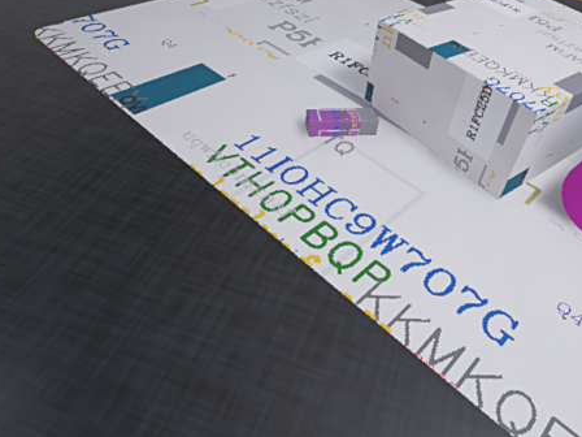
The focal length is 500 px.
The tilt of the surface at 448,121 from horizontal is 90°.
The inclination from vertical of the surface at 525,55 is 90°.
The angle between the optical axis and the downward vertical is 43°.
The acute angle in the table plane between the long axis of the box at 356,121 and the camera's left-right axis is 8°.
